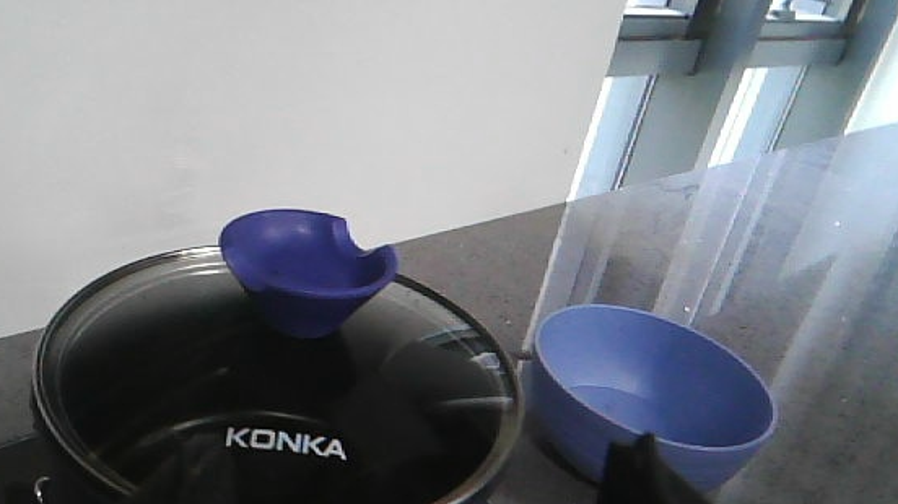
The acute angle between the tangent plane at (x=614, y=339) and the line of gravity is 21°.
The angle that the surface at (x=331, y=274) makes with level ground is 30°.
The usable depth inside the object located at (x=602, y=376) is 5.6 centimetres.
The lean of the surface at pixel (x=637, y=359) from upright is 24°.
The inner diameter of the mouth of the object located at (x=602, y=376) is 14.4 centimetres.
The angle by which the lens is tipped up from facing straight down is 64°.
